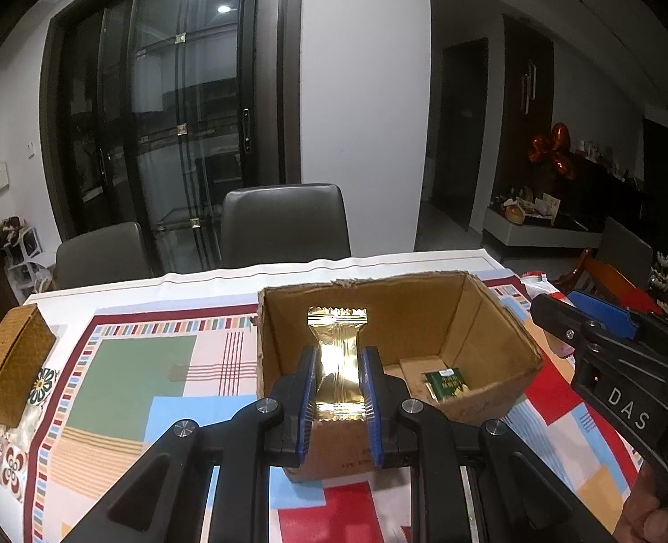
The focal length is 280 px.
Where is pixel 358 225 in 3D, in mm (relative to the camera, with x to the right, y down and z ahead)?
(122, -227, 1360)

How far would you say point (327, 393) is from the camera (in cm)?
10.4

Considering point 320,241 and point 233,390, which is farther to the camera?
point 320,241

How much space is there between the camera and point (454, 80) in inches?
94.09

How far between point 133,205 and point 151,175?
0.249 m

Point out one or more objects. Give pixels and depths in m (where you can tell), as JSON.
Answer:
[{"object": "gold foil snack packet", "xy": [338, 338], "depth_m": 0.123}, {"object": "open cardboard box", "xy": [499, 325], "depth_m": 0.241}, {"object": "woven brown box", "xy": [15, 361]}, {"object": "green snack packet", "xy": [446, 383], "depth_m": 0.290}]

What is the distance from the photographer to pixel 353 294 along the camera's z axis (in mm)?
277

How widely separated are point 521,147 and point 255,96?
2.222 m

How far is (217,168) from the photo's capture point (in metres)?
1.218

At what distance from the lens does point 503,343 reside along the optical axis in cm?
23.5

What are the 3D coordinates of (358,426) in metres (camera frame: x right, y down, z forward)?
(0.015, 0.095, 0.151)

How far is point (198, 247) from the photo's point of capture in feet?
4.667

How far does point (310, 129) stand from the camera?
3.563ft

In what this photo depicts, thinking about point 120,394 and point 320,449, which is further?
point 120,394

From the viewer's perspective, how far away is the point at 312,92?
998mm

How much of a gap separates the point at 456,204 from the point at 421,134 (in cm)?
196.8

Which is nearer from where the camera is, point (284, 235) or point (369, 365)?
point (369, 365)

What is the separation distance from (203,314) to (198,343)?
0.243 feet
